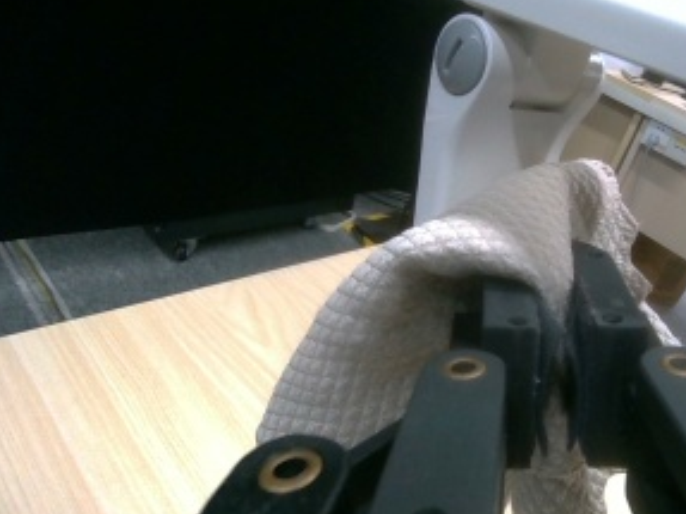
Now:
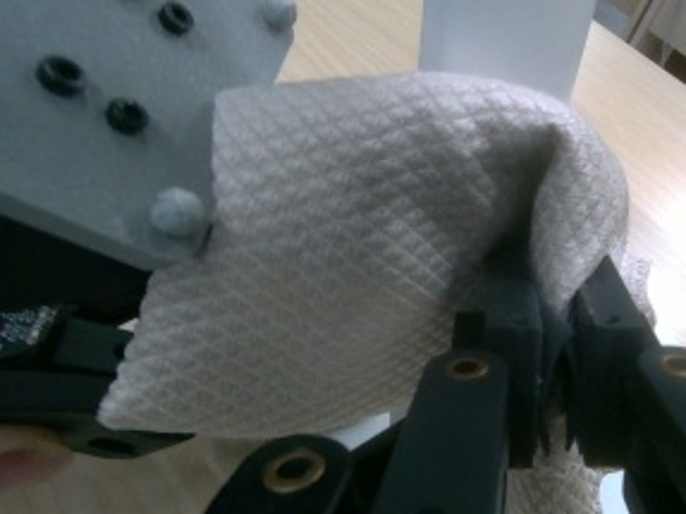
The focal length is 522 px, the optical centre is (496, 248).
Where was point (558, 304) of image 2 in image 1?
moved
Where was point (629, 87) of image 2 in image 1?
hidden
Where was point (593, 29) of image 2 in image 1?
hidden
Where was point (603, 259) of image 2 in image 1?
on the gripper
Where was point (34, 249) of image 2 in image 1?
out of view
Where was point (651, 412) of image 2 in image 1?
on the gripper
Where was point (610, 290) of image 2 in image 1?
on the gripper
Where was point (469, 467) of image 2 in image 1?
on the gripper
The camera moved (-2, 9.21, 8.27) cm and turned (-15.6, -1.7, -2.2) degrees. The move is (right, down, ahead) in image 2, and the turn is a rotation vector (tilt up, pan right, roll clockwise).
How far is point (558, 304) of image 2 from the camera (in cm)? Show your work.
In image 1: it moved, so can't triangulate
Depth ~ 8.6 cm
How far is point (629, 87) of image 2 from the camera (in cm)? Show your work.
In image 1: hidden, so can't triangulate
Depth ~ 46.7 cm
